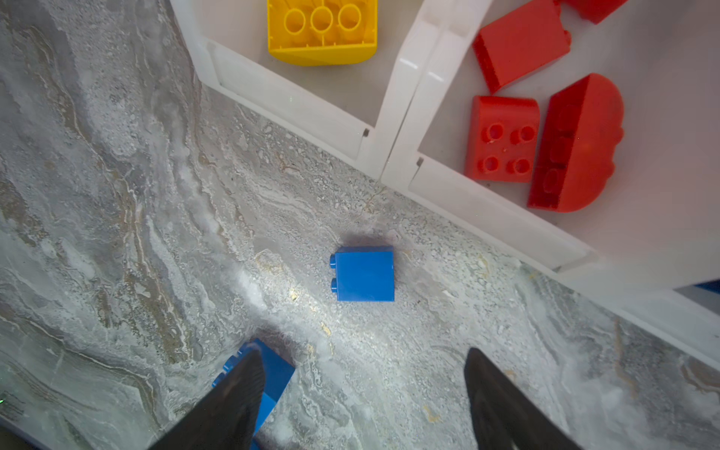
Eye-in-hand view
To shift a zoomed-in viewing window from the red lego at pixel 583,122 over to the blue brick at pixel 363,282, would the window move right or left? left
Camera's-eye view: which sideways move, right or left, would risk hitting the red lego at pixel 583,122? right
